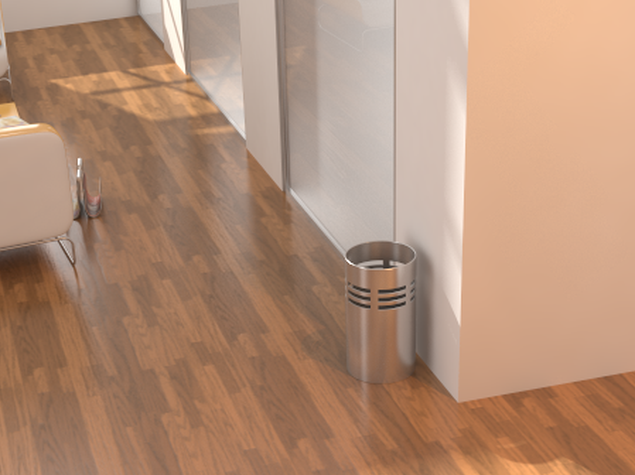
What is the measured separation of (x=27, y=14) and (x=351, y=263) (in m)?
5.94

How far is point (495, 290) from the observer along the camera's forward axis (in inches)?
167

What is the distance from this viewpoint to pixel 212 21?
7.31 metres

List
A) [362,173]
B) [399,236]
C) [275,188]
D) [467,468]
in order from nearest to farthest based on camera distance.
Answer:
[467,468] < [399,236] < [362,173] < [275,188]

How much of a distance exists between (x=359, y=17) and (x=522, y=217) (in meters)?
1.13

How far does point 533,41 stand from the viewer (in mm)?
3948

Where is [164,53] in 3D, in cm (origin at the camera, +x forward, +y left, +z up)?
(876, 106, 128)

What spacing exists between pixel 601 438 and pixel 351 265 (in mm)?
998

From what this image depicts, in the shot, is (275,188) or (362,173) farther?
(275,188)

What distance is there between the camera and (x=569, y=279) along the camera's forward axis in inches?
170

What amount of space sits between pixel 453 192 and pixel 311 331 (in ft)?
3.28

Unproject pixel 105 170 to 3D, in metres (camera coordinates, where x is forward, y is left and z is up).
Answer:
(6.65, 1.13, 0.36)

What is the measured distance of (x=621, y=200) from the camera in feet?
14.0

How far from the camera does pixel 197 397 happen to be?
444cm

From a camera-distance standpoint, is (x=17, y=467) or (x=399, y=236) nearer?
(x=17, y=467)

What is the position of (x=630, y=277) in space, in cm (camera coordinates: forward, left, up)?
(440, -105, -14)

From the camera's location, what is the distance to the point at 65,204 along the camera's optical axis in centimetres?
536

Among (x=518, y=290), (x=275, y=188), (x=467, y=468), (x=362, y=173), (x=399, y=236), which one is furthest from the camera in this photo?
(x=275, y=188)

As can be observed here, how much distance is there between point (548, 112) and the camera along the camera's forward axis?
406 centimetres

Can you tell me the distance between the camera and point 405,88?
4.44m

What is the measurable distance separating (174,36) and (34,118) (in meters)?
1.31

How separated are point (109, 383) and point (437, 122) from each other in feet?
4.94

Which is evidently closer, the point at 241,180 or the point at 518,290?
the point at 518,290
